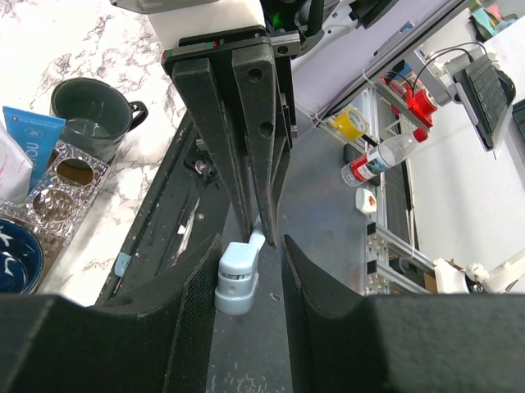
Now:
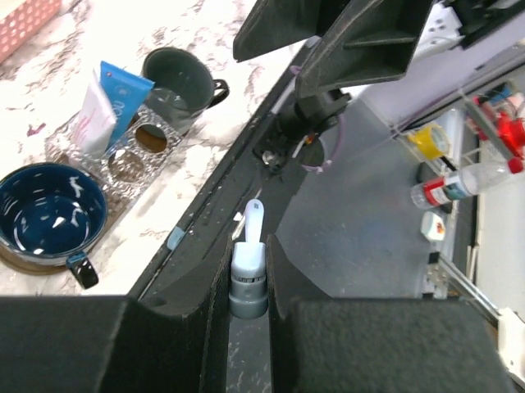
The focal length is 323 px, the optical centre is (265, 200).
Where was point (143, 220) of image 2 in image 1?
[85, 253]
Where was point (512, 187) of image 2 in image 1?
[431, 150]
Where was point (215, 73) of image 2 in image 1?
[131, 93]
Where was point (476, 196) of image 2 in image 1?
[403, 164]
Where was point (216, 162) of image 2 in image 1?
[149, 181]
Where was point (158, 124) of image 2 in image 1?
[80, 157]
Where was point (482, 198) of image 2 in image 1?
[409, 164]
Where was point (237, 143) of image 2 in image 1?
[167, 159]
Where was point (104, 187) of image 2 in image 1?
[35, 230]
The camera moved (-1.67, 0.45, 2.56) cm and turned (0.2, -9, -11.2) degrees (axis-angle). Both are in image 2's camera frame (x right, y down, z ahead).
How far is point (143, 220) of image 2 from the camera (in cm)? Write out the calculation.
In image 1: (85, 253)
Lens distortion: small
With the camera's turn undone = (85, 253) rotated by (-0.2, 9, 11.2) degrees = (140, 222)
Parallax in x = 140 - 143 = -3 px, too small to triangulate
Estimated depth ≈ 43.3 cm
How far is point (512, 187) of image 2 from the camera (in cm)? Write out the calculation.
In image 1: (431, 150)
Lens distortion: small
With the camera's turn undone = (431, 150) rotated by (-0.2, 9, 11.2) degrees = (509, 188)
Parallax in x = 509 - 512 = -3 px, too small to triangulate
Estimated depth ≈ 247.7 cm
